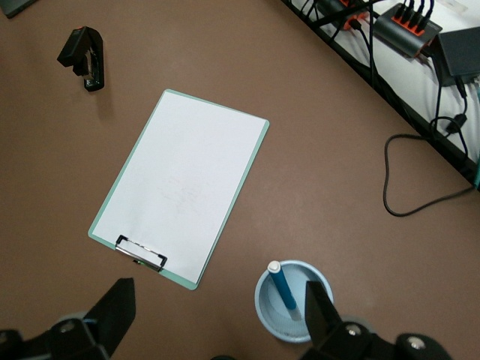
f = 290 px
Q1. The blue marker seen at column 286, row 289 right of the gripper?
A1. Yes

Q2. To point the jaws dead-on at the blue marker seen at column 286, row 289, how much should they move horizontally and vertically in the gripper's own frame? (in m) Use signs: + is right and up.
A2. (0.067, -0.094)

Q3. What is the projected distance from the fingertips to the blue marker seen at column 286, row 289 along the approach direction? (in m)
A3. 0.180

